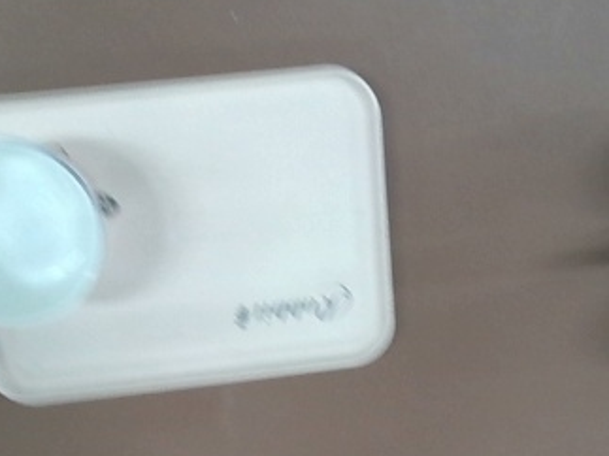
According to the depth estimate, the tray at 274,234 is 0.53 metres from the camera.
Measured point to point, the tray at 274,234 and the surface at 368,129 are 0.10 metres apart.
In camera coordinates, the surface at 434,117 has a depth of 0.52 metres.
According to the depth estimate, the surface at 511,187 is 0.54 metres from the camera.
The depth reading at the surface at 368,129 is 0.52 metres.
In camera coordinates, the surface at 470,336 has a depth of 0.57 metres.
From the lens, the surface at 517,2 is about 0.51 metres away.
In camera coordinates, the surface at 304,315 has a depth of 0.55 metres.
